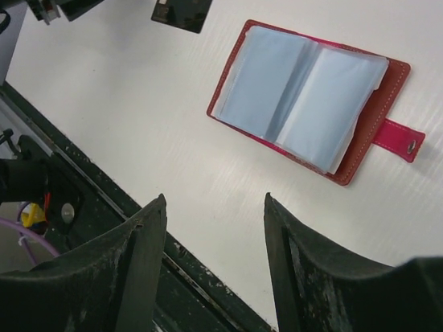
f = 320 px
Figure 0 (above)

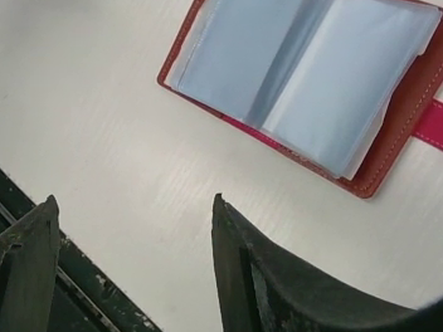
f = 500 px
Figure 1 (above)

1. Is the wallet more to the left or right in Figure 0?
right
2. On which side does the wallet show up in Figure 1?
right
